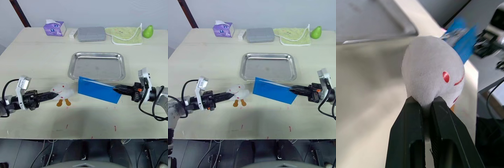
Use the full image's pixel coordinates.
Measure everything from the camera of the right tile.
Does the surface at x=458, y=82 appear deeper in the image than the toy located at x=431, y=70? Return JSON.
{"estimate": true}
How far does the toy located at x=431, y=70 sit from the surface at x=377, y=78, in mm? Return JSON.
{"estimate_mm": 134}
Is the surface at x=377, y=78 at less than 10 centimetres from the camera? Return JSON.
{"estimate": false}
